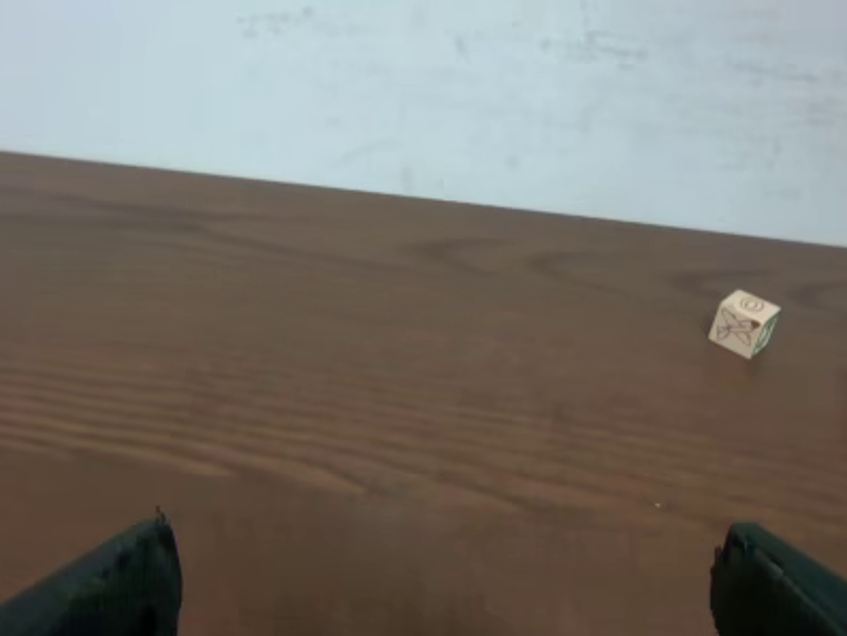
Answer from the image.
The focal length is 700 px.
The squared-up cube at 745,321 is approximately 0.035 m in width.
